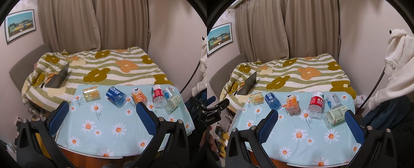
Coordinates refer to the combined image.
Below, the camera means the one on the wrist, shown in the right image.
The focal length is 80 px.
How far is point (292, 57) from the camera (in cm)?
148.7
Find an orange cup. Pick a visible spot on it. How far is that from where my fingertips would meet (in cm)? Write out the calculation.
Where the fingertips would meet: at (311, 109), depth: about 12.9 cm
Orange cup: at (291, 104), depth: about 34.7 cm
Forward = object depth - fingertip depth = 34.7 - 12.9 = 21.8 cm
Right of the fingertips: about -8.6 cm
Down from the fingertips: about 3.6 cm
Straight-line distance = sqrt(forward^2 + right^2 + down^2) = sqrt(21.8^2 + (-8.6)^2 + 3.6^2) = 23.7 cm
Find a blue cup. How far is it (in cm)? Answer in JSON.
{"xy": [272, 101], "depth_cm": 36.1}
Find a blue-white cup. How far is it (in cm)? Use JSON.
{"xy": [334, 101], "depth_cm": 35.3}
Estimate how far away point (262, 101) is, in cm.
43.1
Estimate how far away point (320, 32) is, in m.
1.237
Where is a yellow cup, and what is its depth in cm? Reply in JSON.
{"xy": [257, 98], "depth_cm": 39.6}
